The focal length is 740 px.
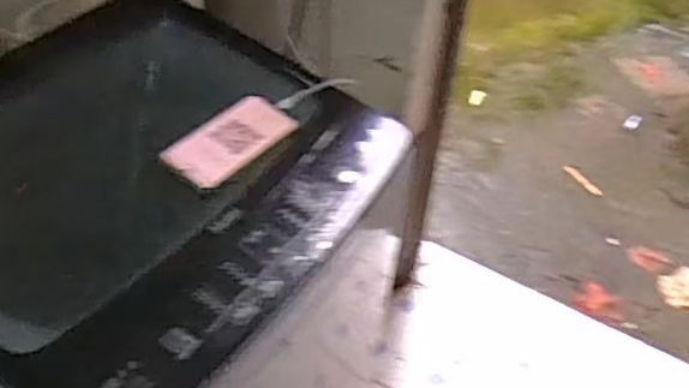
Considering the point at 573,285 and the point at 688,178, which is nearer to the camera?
the point at 573,285

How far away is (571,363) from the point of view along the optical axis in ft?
5.823

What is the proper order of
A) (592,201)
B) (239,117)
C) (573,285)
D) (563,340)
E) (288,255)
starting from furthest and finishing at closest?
(592,201), (573,285), (563,340), (239,117), (288,255)

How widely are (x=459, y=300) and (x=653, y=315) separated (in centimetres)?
52.3

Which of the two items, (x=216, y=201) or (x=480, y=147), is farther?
(x=480, y=147)

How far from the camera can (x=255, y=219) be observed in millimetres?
794

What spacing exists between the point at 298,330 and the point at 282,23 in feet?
1.761

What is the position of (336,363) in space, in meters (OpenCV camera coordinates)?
(-0.015, 0.300, 1.344)

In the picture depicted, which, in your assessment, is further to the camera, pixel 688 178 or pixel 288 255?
pixel 688 178

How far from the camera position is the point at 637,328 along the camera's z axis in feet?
6.325

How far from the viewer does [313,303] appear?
4.253ft

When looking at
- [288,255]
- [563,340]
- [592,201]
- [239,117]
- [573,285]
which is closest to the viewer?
[288,255]

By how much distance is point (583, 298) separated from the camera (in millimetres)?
1991

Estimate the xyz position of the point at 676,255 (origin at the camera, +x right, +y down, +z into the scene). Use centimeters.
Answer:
(92.7, 16.9, 211.5)

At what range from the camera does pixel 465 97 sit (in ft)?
8.498

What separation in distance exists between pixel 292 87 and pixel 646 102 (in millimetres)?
2049

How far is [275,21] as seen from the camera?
131.5cm

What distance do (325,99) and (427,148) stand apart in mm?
604

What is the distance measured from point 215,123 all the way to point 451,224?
4.207ft

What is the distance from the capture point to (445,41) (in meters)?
1.359

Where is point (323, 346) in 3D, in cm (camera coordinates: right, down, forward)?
(-3.7, 26.6, 132.1)

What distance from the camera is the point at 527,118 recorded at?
2.490 meters

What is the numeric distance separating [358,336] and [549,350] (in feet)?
2.088
